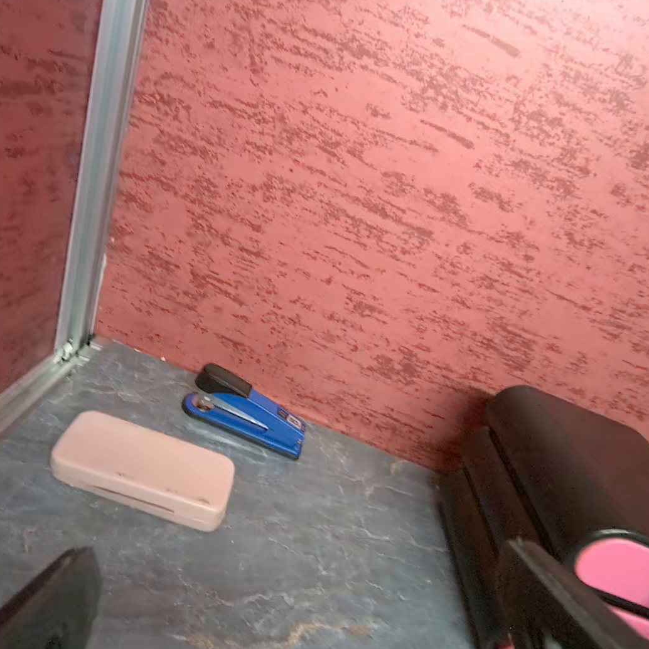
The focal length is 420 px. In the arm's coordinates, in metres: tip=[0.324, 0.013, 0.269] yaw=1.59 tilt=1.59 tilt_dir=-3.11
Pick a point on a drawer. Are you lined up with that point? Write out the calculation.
Drawer: pixel (616, 506)
Going straight down, the gripper lands: below the image
Error right in the image ~ 0.300 m
Error up in the image ~ 0.181 m
Image right, in the arm's axes = (cos(yaw), sin(yaw)) = (cos(1.59), sin(1.59)) = (-0.019, 1.000)
Image up, in the arm's axes = (-sin(yaw), cos(yaw)) = (-1.000, -0.019)
Move = error right * image right + error up * image up = 0.300 * (-0.019, 1.000) + 0.181 * (-1.000, -0.019) = (-0.187, 0.297) m
Goal = tip + move = (0.324, 0.013) + (-0.187, 0.297) = (0.137, 0.310) m
Distance to move = sqrt((-0.187)**2 + 0.297**2) = 0.351 m
Lined up (within 0.02 m)? 0.351 >= 0.02, so no
